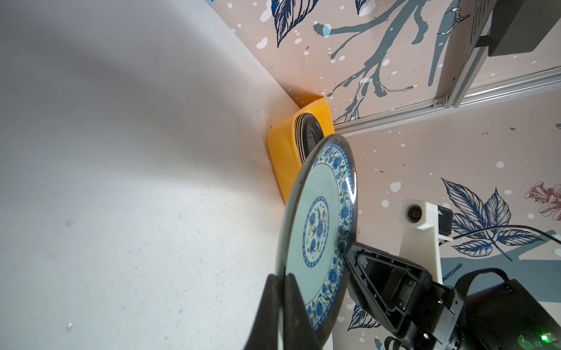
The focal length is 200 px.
So how far away from us is the spot at 187,184 in this picture? A rough figure will do. Answer: 24 centimeters.
How far from the camera would you say the spot at 512,117 is? A rough figure will do. Answer: 53 centimeters.
What's the depth of the spot at 435,330 in this frame? A rough figure will do. Answer: 18 centimeters.
Give me the range from the camera to the spot at 388,52. A rough figure will do. Answer: 45 centimeters.
what is the distance from camera to the spot at 211,303 minus the distance to the spot at 321,285
A rough figure will do. Answer: 9 centimeters.
How far does the camera sit from the spot at 381,227? A rough figure will do. Answer: 64 centimeters.
How far apart are the spot at 211,303 and the spot at 388,52 in real space, point to point? A rough figure will do. Answer: 57 centimeters.
